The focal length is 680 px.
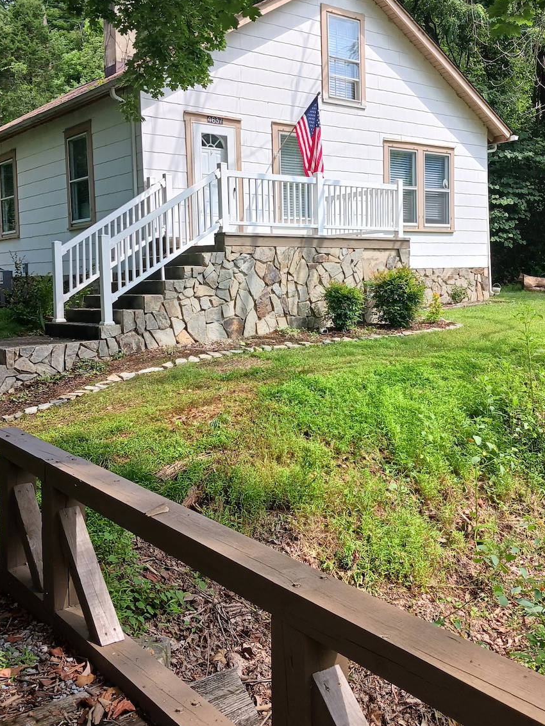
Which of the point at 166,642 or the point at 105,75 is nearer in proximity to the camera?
the point at 166,642

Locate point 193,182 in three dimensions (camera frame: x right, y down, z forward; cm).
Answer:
(-126, -290, 1079)

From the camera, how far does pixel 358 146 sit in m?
12.7

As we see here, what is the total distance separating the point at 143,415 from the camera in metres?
6.13

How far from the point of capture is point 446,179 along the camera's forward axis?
14.2 meters

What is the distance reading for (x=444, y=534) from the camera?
4.75 metres

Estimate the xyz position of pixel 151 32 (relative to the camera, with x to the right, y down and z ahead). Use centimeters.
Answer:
(-105, -287, 574)

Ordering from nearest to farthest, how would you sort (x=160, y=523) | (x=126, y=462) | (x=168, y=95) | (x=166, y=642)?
(x=160, y=523) → (x=166, y=642) → (x=126, y=462) → (x=168, y=95)

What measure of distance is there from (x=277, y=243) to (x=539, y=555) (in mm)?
6767

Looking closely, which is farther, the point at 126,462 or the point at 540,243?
the point at 540,243

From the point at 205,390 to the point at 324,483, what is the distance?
2204mm

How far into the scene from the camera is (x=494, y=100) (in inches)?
786

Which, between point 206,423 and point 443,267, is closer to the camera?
point 206,423

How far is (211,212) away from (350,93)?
4.89 meters

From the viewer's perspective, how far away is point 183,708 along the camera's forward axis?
229 centimetres

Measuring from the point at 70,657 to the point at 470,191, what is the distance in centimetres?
1388

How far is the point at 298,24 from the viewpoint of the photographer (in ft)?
38.6

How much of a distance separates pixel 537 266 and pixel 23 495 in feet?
62.2

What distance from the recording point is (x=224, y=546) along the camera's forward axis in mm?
1960

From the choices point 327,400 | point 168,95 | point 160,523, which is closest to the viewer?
point 160,523

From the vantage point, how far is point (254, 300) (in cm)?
1013

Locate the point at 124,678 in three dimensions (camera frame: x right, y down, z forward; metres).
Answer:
(-0.51, 1.10, 2.49)

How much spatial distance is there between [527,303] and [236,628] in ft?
37.3
